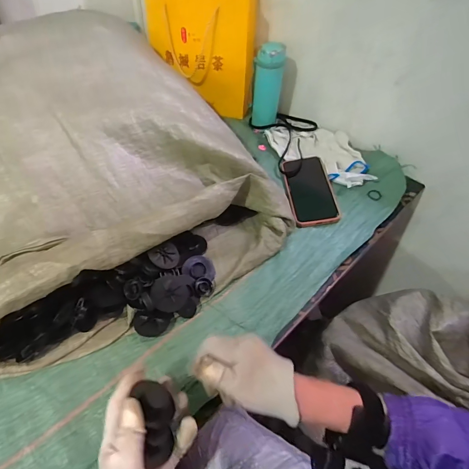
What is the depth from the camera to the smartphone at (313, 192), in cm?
61.4
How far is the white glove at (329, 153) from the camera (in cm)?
67.9
